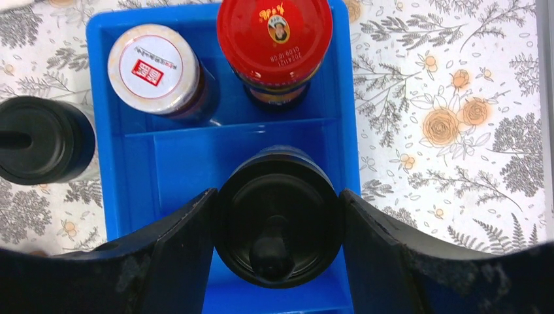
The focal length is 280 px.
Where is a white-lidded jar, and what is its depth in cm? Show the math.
Position in the image: (162, 82)
Edges: (155, 114), (174, 31)
Apparent span = √((174 − 155)² + (114 − 31)²) = 85 px
True span ≈ 5.9 cm
Distance = focal length × true span / apparent span = 280 × 5.9 / 85 = 19.4 cm
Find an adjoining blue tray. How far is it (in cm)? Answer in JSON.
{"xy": [168, 159], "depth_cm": 29.5}
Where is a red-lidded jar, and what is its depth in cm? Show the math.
Position in the image: (274, 32)
Edges: (225, 54), (324, 54)
Apparent span = 324 − 225 = 99 px
True span ≈ 5.6 cm
Distance = focal length × true span / apparent span = 280 × 5.6 / 99 = 15.8 cm
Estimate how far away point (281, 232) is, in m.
0.11
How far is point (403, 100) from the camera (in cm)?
30.1
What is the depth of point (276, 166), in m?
0.13
